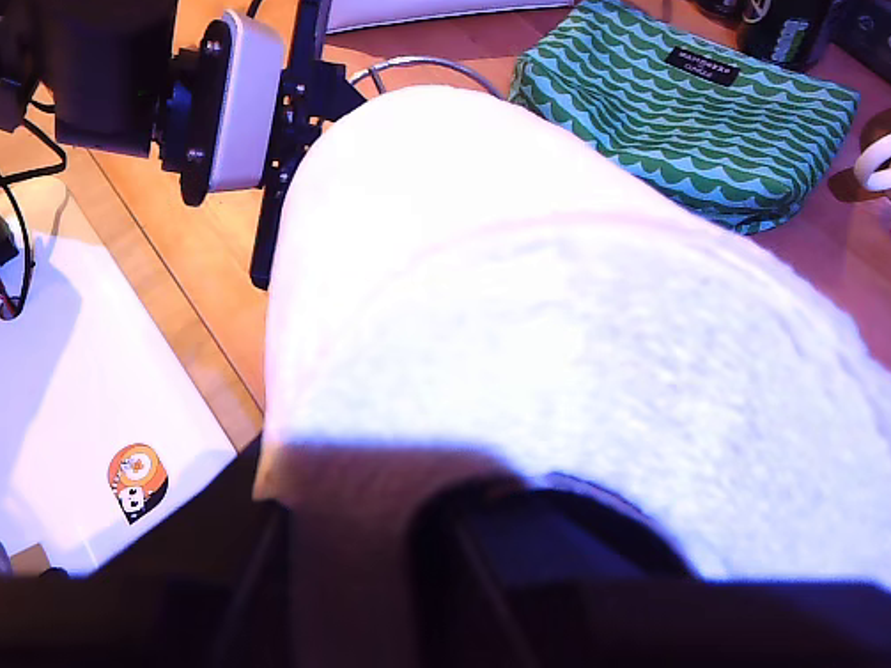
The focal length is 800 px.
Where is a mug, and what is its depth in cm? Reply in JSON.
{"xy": [877, 179], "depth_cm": 52.5}
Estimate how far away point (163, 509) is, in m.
0.510
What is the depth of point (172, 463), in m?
0.527
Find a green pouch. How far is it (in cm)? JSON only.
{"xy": [728, 132], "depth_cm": 55.2}
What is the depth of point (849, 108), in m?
0.565
